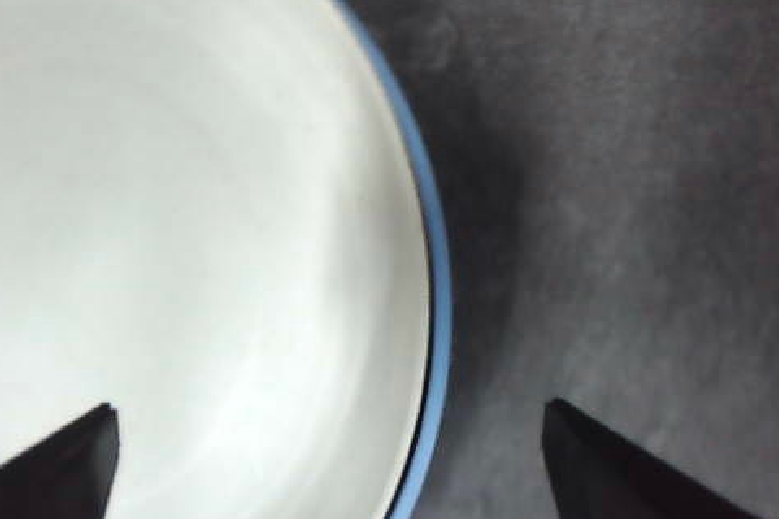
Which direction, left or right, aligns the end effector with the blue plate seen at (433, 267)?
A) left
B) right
B)

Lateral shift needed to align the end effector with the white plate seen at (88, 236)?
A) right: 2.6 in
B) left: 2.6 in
B)

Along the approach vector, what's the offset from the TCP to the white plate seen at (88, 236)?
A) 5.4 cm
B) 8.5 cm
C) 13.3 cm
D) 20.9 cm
B)

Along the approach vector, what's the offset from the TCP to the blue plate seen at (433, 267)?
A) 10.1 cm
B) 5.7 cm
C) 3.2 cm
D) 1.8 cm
C)

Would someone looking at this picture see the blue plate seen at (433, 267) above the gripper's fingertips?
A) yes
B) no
A)

